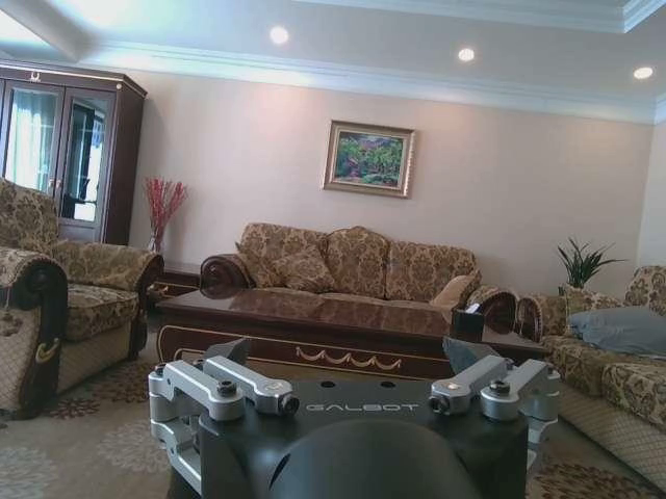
Find the depth of pixel (x=446, y=58). Report lengths in centimeters. -> Estimated at 347 cm.
I need to know: is pixel (x=218, y=240) over 200 cm from the camera? -> Yes.
What's the distance from my viewpoint to pixel (x=97, y=29) in centimeters? -> I'd say 365 cm.
i need the depth for pixel (x=342, y=109)
Report lengths in centimeters. -> Estimated at 384 cm.
depth from camera for pixel (x=380, y=48)
Report lengths in centimeters. -> Somewhere near 342 cm.
Depth estimate for pixel (x=245, y=30), please. Report lengths in centimeters. -> 338 cm from the camera.
Estimate the real-world distance between pixel (x=380, y=48) and pixel (x=245, y=30). Report lengths in centimeters. -> Close to 114 cm.
